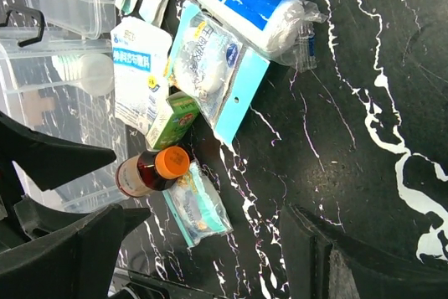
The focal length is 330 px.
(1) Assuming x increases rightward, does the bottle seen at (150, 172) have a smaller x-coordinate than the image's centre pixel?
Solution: yes
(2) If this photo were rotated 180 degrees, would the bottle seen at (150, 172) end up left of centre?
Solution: no
